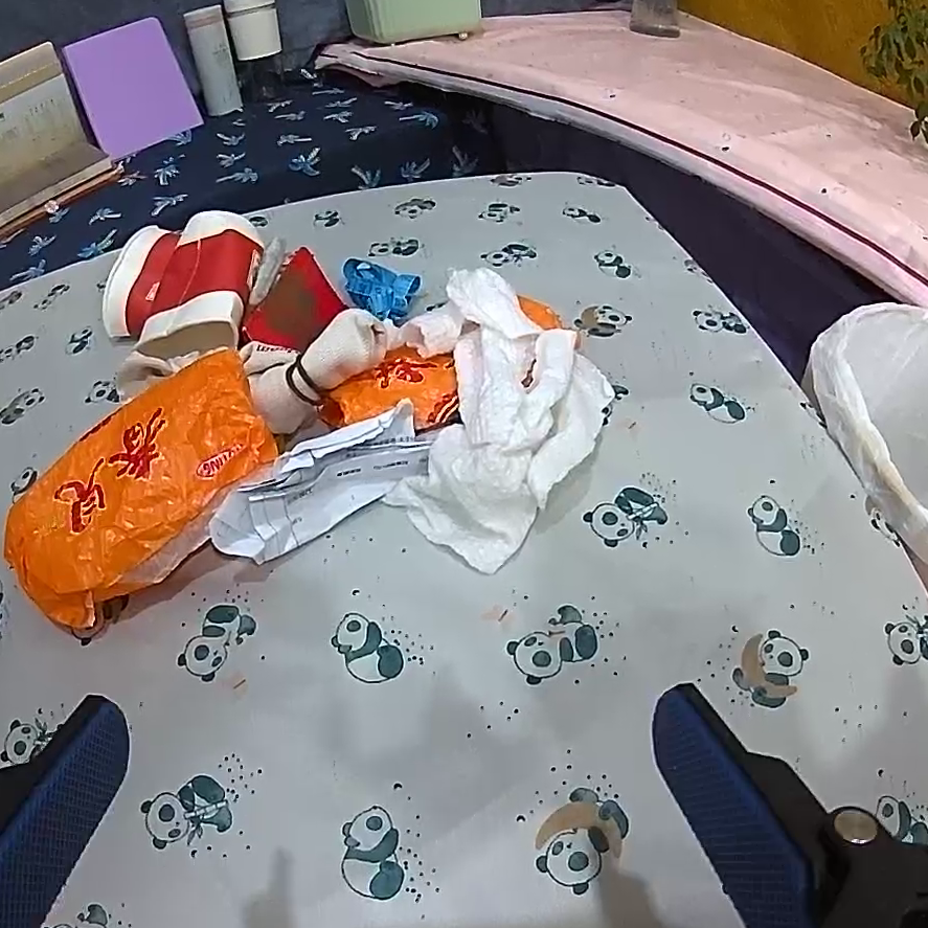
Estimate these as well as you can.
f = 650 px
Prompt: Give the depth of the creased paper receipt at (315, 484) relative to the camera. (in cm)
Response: 27.4 centimetres

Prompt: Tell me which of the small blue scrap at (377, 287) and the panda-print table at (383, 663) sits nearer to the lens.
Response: the panda-print table

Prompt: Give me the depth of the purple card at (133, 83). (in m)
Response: 0.776 metres

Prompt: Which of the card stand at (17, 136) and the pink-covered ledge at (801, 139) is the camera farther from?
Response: the card stand

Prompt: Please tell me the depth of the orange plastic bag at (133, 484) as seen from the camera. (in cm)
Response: 26.2 centimetres

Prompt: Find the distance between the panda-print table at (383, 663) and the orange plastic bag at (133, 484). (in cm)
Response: 12.9 centimetres

